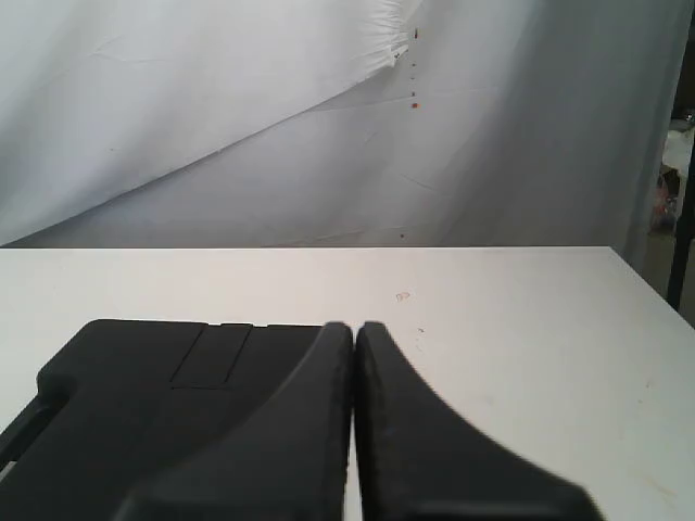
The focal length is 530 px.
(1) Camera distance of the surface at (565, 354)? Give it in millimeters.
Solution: 487
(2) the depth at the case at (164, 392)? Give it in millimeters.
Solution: 359
